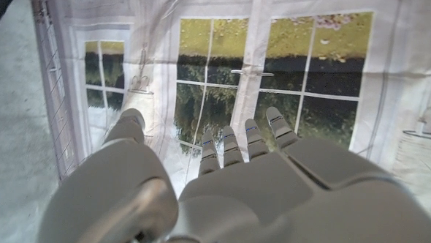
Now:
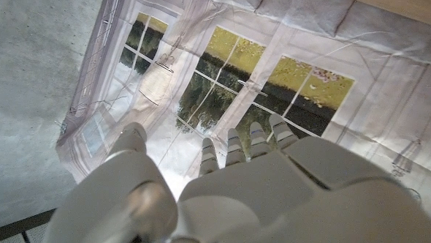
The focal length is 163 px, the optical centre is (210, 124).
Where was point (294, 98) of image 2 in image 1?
[307, 64]
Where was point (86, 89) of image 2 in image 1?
[67, 150]
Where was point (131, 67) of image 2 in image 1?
[104, 107]
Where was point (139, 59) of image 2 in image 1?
[109, 94]
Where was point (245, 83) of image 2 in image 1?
[241, 71]
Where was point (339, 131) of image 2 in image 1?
[379, 81]
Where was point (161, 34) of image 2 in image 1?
[121, 55]
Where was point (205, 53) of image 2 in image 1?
[180, 56]
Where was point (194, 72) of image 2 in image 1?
[177, 83]
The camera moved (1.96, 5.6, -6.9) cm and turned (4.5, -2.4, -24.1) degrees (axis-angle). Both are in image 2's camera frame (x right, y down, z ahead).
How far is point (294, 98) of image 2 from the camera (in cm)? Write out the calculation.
Match in image 1: (307, 64)
Lens distortion: small, but non-square pixels can throw off triangulation
Estimated depth ≈ 34.6 cm
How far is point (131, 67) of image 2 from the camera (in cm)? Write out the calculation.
Match in image 1: (104, 107)
Lens distortion: small, but non-square pixels can throw off triangulation
Estimated depth ≈ 61.8 cm
